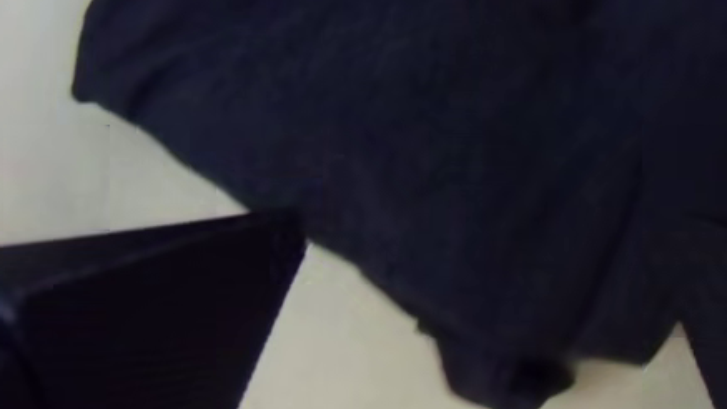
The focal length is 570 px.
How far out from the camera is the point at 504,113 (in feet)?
0.588

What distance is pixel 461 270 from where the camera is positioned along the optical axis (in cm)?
18.7

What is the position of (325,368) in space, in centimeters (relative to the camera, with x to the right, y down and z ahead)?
(-2.0, 7.8, 26.4)

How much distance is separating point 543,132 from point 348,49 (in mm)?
79

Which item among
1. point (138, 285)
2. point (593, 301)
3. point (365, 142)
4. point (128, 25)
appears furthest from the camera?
point (128, 25)

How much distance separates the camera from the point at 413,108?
0.193 m

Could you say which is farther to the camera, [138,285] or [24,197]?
[24,197]

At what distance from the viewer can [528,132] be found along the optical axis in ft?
0.577

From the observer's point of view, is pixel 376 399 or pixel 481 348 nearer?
pixel 481 348

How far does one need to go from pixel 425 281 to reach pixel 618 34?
105 millimetres

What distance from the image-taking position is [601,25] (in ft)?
0.540

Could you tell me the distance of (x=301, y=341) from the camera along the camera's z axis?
26.9 cm

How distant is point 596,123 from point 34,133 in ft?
1.441

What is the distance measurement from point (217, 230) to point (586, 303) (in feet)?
0.418

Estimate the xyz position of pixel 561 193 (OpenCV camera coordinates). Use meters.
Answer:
(0.061, -0.002, 0.171)

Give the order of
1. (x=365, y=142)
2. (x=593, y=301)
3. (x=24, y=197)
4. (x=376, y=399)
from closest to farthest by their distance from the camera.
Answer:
(x=593, y=301) < (x=365, y=142) < (x=376, y=399) < (x=24, y=197)

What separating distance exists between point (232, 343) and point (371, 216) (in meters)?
0.121

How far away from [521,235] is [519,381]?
0.052 meters

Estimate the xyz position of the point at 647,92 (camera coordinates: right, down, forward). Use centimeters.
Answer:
(8.7, -3.3, 15.7)

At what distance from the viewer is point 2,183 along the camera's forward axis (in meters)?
0.479

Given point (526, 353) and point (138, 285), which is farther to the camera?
point (526, 353)

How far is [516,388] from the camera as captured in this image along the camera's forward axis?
0.605 feet

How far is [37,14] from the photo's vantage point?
1.376 feet
